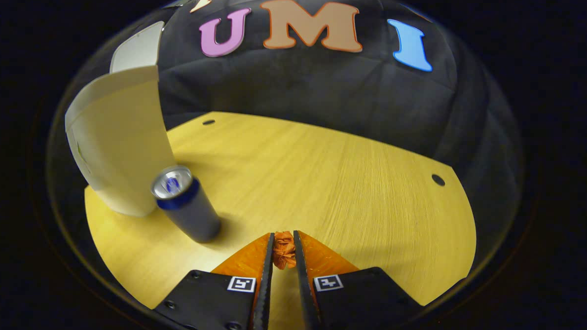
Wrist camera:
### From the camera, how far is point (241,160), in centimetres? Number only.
34.3

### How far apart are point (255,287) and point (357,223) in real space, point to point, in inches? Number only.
8.1

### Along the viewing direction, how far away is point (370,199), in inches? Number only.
10.5

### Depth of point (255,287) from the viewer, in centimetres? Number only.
5.6

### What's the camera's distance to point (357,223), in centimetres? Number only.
22.1

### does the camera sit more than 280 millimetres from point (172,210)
Nope

